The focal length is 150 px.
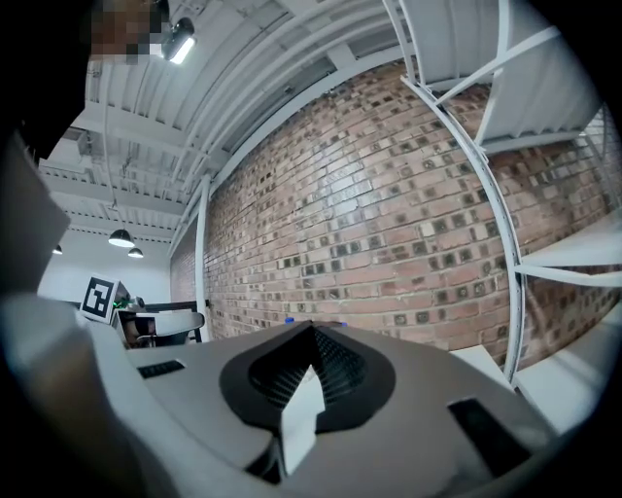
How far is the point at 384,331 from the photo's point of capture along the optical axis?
483mm

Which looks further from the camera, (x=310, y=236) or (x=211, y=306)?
(x=211, y=306)

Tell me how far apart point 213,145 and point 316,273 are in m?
1.772

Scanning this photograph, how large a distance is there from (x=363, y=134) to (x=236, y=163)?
1.409m

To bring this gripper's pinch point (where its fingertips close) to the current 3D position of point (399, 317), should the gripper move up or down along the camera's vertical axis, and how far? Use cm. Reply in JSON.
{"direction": "down", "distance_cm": 21.6}

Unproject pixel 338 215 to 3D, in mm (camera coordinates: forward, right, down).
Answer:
(655, 126, -134)

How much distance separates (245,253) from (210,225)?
1.053 m

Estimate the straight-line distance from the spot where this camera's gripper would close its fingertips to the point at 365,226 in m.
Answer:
0.542

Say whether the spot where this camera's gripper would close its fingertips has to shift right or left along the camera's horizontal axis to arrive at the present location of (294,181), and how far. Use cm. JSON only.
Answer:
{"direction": "left", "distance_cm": 9.2}

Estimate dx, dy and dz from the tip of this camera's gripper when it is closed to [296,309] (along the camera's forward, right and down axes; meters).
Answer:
(0.627, -0.068, 0.291)

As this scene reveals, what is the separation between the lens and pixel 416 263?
1.495ft

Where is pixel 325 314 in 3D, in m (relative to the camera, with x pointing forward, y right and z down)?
(0.638, 0.064, 0.324)

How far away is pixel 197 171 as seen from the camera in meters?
1.570

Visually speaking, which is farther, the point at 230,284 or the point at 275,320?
the point at 230,284

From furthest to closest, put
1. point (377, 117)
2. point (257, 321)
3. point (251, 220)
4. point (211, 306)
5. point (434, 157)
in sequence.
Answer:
point (211, 306) → point (251, 220) → point (257, 321) → point (377, 117) → point (434, 157)

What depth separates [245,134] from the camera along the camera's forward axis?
162.0cm

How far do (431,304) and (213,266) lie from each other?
1.863 meters

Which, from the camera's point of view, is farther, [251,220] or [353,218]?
[251,220]

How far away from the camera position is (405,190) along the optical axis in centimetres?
49.5

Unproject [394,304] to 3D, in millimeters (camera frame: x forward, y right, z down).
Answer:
(481, 309, 224)

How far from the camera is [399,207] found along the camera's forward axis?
1.657ft

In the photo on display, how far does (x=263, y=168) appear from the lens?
3.522 feet

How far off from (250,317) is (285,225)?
2.383 feet

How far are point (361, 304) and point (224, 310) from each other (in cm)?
131.7

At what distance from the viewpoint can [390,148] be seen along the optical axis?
536 mm

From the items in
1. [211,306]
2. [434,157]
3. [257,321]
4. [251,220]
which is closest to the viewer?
[434,157]

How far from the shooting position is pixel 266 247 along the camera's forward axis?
3.044 ft
